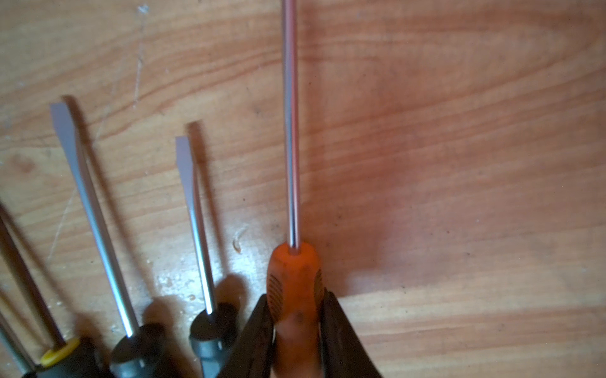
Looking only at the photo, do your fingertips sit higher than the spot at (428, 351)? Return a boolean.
True.

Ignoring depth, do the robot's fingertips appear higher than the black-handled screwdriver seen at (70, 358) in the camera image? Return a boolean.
True.

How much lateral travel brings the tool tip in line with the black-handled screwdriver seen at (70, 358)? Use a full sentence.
The side-to-side move that centers the gripper on the black-handled screwdriver seen at (70, 358) is 11.0 cm to the left.

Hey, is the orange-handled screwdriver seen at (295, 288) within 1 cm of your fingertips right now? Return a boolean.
false

